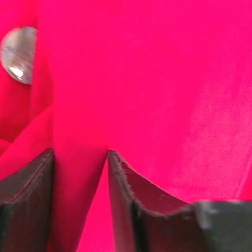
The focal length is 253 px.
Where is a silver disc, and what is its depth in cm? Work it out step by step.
Position in the image: (18, 54)
Opposite edges: (14, 78), (19, 27)
Size in pixels = sqrt((19 - 14)^2 + (78 - 27)^2) = 51 px
Real size: about 3.9 cm
Distance from the camera = focal length * real size / size in pixels = 253 * 3.9 / 51 = 19.3 cm
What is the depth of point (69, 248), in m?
0.141
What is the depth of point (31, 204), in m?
0.090
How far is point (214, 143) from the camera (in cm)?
26.6
